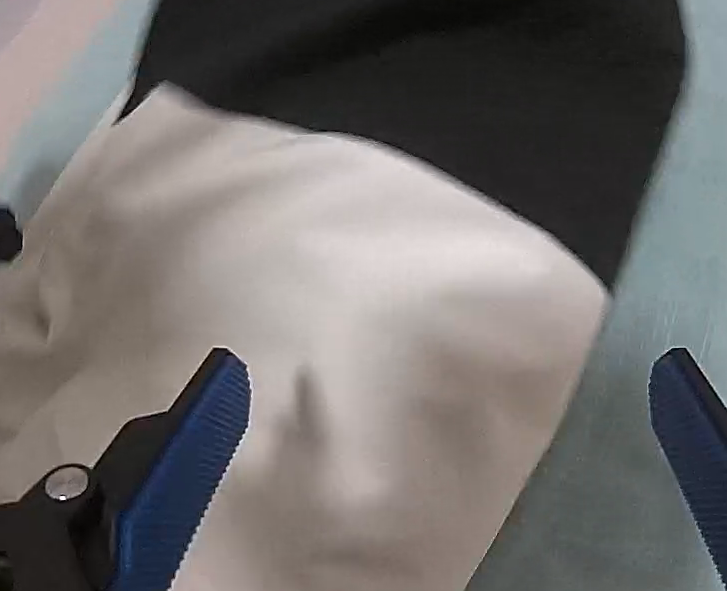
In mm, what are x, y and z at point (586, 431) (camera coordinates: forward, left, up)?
(211, -80, -52)

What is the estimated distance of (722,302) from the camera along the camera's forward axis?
0.212 metres

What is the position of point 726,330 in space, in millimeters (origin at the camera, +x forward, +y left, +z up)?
(208, -140, -18)

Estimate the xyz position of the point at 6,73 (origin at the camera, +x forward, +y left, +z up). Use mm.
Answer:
(432, 315, 172)

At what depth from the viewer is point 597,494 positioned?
201 mm

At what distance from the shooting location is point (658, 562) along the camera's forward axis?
0.183 m

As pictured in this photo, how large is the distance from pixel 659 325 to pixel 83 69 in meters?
0.410

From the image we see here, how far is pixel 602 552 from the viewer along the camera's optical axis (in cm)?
19.1

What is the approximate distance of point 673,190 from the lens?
236mm

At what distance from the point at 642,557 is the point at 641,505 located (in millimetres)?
20

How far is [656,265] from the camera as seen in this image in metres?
0.226

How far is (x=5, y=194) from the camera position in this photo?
0.353 metres

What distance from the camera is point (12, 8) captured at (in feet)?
1.612

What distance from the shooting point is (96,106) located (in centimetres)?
36.9
